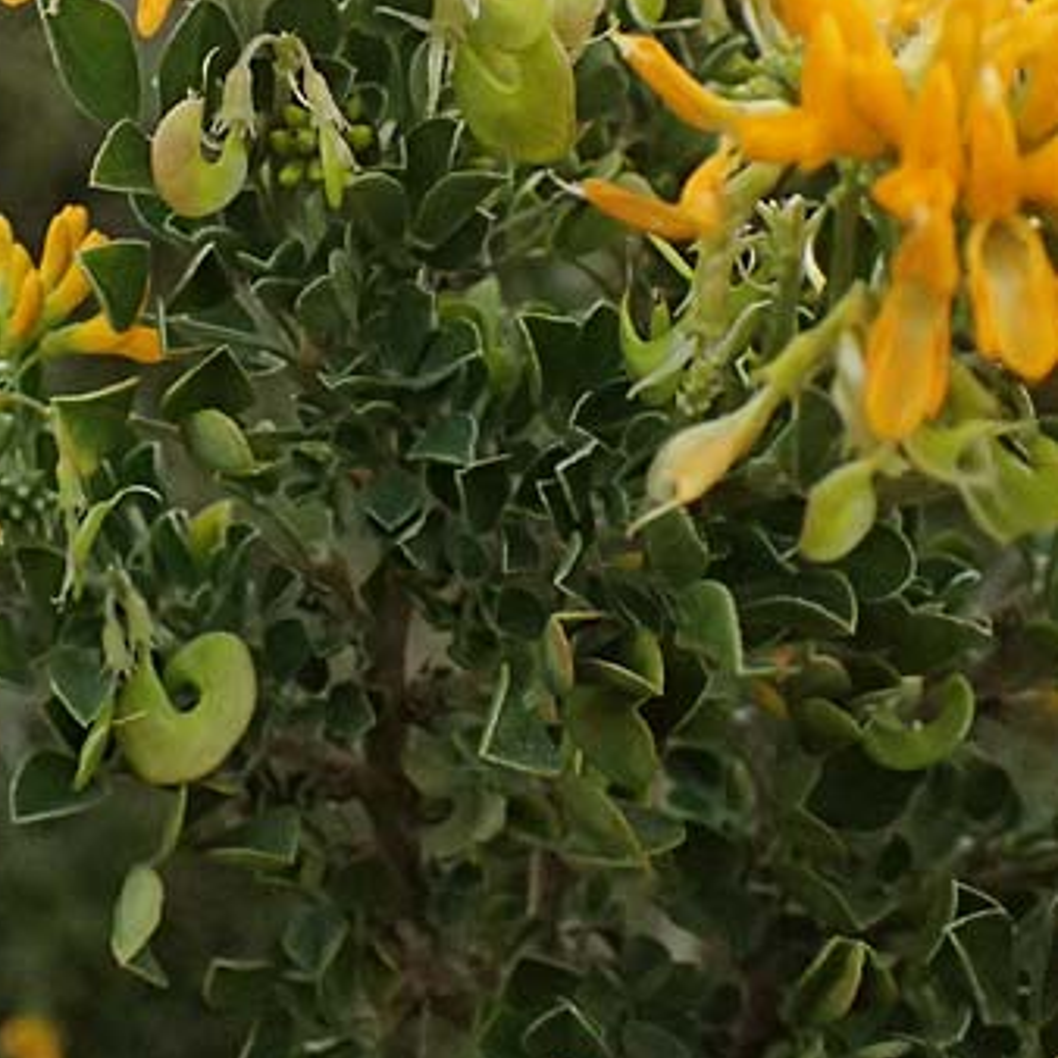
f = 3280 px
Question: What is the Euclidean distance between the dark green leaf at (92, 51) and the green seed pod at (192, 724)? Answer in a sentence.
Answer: The real-world distance between the dark green leaf at (92, 51) and the green seed pod at (192, 724) is approximately 0.060 metres.

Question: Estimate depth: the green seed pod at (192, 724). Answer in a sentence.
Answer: From the lens, the green seed pod at (192, 724) is about 0.290 metres away.

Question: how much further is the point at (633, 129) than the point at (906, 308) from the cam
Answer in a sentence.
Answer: Measured from the camera, the point at (633, 129) sits behind the point at (906, 308) by 0.092 metres.

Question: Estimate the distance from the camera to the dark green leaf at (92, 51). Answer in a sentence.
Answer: Relative to the camera, the dark green leaf at (92, 51) sits at a depth of 0.293 metres.

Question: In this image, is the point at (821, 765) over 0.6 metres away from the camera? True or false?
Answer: false

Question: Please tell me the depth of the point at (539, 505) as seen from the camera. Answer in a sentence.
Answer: The z-distance from the camera to the point at (539, 505) is 0.296 metres.

